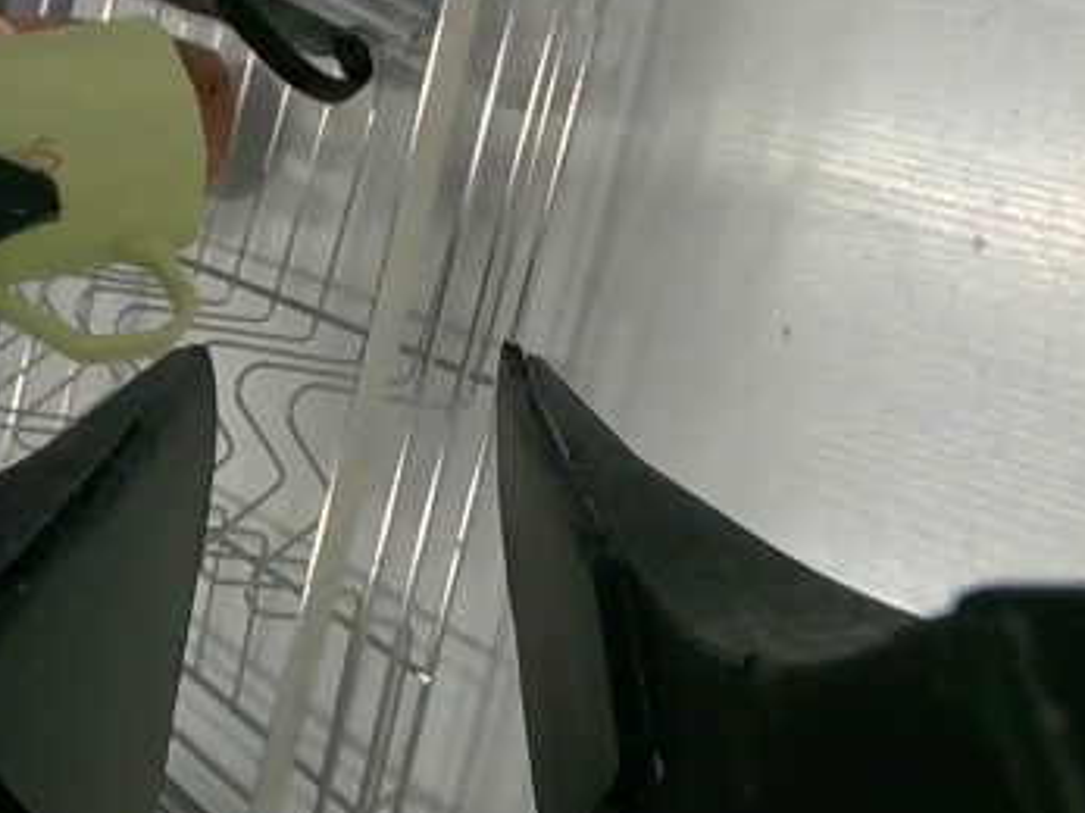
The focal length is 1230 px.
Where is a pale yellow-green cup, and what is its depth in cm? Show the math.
Location: (89, 101)
Opposite edges: (13, 37), (91, 362)
Size in the image = √((91 - 13)² + (362 - 37)²) = 334 px
Actual size ≈ 10.6 cm
Depth = focal length × actual size / size in the image = 1230 × 10.6 / 334 = 39.0 cm
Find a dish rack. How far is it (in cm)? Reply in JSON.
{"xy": [317, 211], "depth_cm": 55.4}
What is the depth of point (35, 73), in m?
0.383
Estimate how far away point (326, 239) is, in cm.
54.8
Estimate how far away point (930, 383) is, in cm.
35.4
